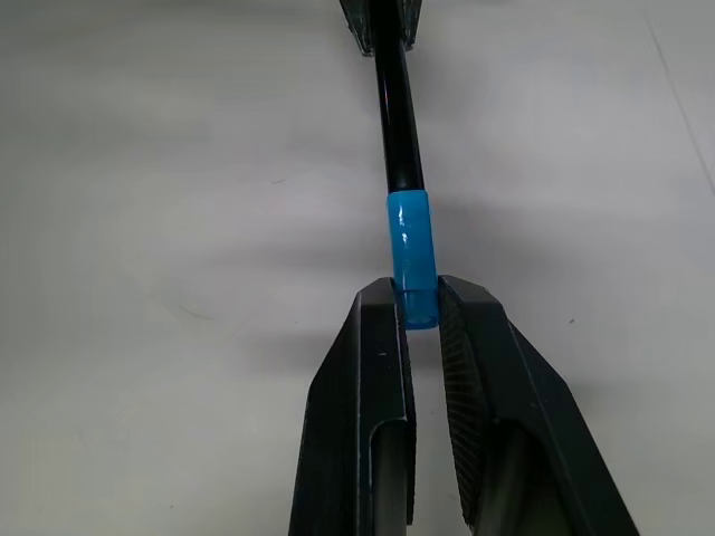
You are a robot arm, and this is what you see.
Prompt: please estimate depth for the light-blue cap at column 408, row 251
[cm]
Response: Approx. 9.9 cm.

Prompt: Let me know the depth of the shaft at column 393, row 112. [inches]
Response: Approx. 4.3 in.

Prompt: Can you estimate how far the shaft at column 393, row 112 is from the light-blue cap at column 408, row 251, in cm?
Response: Approx. 3.7 cm.

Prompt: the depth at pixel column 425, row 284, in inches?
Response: Approx. 3.8 in.

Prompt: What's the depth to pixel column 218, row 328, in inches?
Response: Approx. 6.5 in.

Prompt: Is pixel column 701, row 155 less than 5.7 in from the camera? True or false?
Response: False.

